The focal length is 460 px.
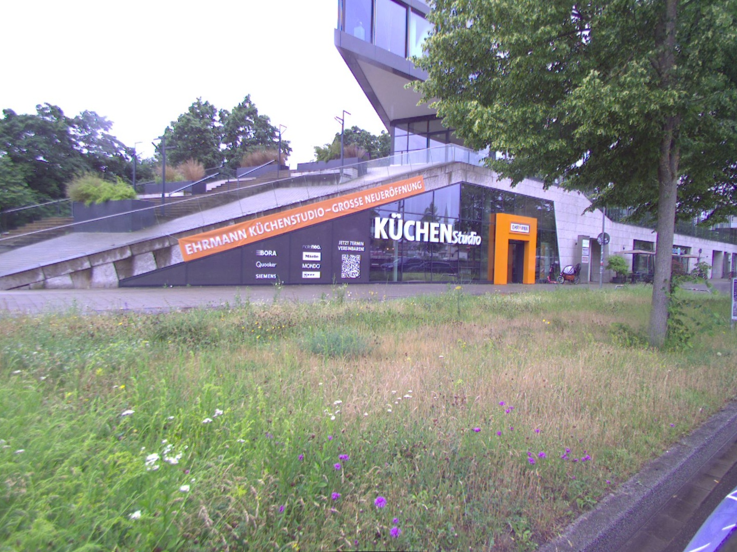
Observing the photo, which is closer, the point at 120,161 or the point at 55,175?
the point at 55,175

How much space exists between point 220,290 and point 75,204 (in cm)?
878

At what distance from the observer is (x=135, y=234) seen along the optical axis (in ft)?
52.3

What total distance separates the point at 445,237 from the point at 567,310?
1315 centimetres

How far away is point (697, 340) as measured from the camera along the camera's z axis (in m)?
7.77

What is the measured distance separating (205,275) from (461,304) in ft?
31.5

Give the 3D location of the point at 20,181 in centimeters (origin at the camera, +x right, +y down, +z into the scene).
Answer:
(-2633, -691, 3487)

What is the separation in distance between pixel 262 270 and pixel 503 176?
10.7m

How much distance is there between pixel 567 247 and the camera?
32.2 meters

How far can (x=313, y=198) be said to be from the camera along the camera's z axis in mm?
19017

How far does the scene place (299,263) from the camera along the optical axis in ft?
61.5

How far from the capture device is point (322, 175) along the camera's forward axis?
2278 centimetres

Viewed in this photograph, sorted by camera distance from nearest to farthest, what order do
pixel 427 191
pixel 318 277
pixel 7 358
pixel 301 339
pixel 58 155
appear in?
pixel 7 358, pixel 301 339, pixel 318 277, pixel 427 191, pixel 58 155

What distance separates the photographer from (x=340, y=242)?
1994 cm

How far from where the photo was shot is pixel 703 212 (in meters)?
16.7

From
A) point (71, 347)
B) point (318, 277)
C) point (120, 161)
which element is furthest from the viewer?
point (120, 161)

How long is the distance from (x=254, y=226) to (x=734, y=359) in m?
14.9

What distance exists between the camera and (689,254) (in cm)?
4578

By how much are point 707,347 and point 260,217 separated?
1454 cm

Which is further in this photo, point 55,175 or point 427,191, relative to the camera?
point 55,175

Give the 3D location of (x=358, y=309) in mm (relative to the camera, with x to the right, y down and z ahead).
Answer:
(-187, 616, 8721)

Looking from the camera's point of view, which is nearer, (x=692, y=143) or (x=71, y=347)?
(x=71, y=347)

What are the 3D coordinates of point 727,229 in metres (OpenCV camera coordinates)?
(49.51, -6.12, 62.41)
